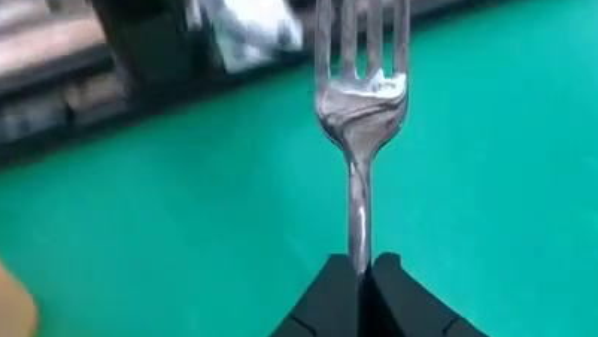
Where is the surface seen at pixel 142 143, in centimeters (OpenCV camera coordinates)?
(-9.5, -1.4, 29.4)

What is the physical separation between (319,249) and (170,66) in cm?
13.9

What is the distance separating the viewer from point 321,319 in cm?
7.1

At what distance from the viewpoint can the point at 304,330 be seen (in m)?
0.068

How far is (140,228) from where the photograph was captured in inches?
10.15

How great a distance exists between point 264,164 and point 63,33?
0.593 feet

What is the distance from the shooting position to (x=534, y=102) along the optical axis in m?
0.275

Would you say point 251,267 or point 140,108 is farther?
point 140,108

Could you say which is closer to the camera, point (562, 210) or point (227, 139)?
point (562, 210)

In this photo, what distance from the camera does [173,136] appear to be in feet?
0.964

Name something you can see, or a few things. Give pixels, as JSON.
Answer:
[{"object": "plain grey fork", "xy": [360, 88]}]

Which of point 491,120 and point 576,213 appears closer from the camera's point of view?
point 576,213

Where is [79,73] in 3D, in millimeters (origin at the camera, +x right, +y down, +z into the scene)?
(-142, -61, 317)

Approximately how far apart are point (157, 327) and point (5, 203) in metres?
0.130

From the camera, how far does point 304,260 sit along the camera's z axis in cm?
23.5

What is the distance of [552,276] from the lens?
8.41 inches

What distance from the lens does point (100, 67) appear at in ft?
1.045

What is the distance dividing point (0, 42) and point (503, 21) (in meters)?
0.342
